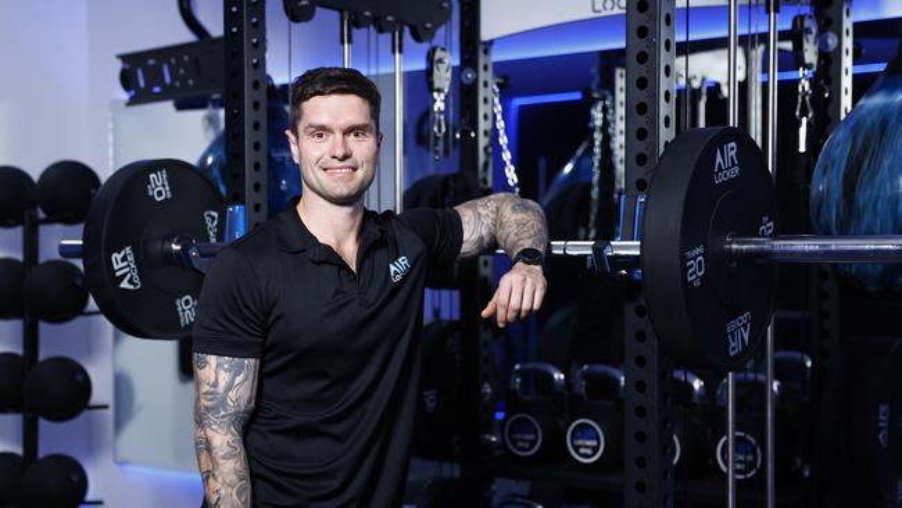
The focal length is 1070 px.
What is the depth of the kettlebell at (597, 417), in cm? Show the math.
Opposite edges: (595, 364), (593, 468)
Real size ≈ 31.7 cm
Apparent size = √((595 - 593)² + (468 - 364)²) = 104 px
Depth = focal length · real size / apparent size = 1070 · 31.7 / 104 = 326.1 cm
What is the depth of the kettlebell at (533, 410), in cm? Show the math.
Opposite edges: (543, 362), (526, 460)
Real size ≈ 31.0 cm
Apparent size = √((543 - 526)² + (460 - 362)²) = 99 px
Depth = focal length · real size / apparent size = 1070 · 31.0 / 99 = 335.1 cm
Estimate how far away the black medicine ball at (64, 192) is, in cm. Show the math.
Opposite edges: (68, 159), (68, 224)
Real size ≈ 27.4 cm
Apparent size = 224 - 159 = 65 px
Depth = focal length · real size / apparent size = 1070 · 27.4 / 65 = 451.0 cm
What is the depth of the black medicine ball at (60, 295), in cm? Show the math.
Opposite edges: (24, 292), (88, 292)
Real size ≈ 26.9 cm
Apparent size = 88 - 24 = 64 px
Depth = focal length · real size / apparent size = 1070 · 26.9 / 64 = 449.7 cm
